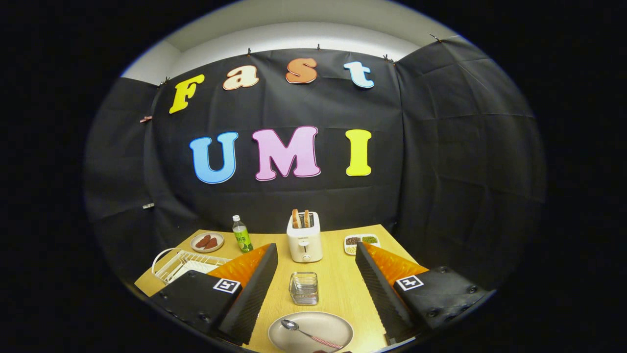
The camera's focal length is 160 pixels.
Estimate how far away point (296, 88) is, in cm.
76.2
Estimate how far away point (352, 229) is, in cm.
81.8
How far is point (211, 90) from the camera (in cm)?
66.0
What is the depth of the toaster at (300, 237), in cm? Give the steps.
Real span ≈ 11.3 cm
Edge pixels: (288, 239), (320, 235)
Span in pixels = sqrt((320 - 288)^2 + (239 - 235)^2) = 32 px
Distance from the camera = focal length * real span / span in pixels = 160 * 11.3 / 32 = 56.5 cm
